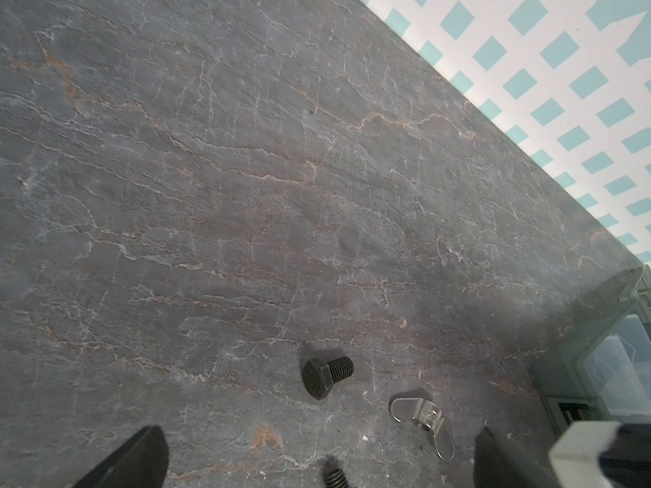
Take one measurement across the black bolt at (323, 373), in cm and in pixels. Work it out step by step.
True span ~ 3.3 cm
Edge pixels: (306, 387), (344, 356)
Span in pixels = sqrt((344 - 306)**2 + (387 - 356)**2) = 49 px
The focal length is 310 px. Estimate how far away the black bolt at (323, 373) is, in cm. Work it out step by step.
Distance from the camera = focal length * true span / span in pixels = 310 * 3.3 / 49 = 20.9 cm
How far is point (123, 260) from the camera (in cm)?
18.5
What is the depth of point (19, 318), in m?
0.157
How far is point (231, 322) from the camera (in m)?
0.203
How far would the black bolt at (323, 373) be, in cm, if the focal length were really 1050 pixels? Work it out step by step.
Distance from the camera = focal length * true span / span in pixels = 1050 * 3.3 / 49 = 70.7 cm
